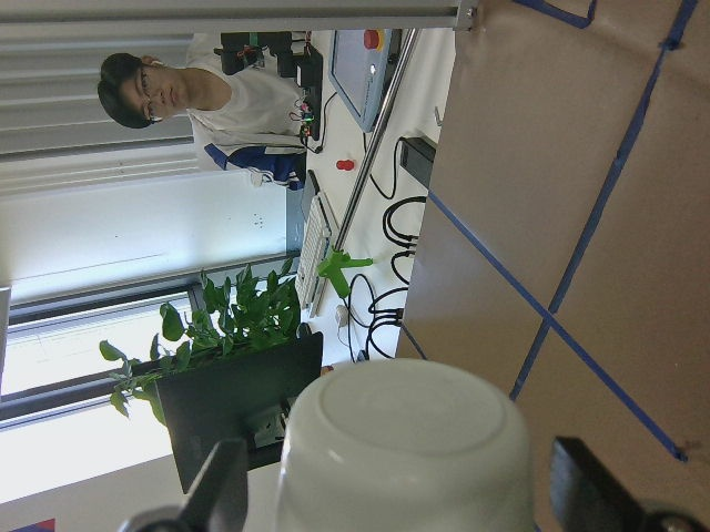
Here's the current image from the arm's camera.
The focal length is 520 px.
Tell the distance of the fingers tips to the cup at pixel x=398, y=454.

6.1 centimetres.

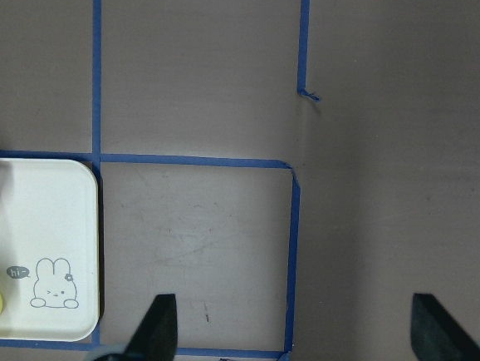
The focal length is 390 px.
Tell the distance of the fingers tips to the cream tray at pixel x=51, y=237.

41.4 centimetres.

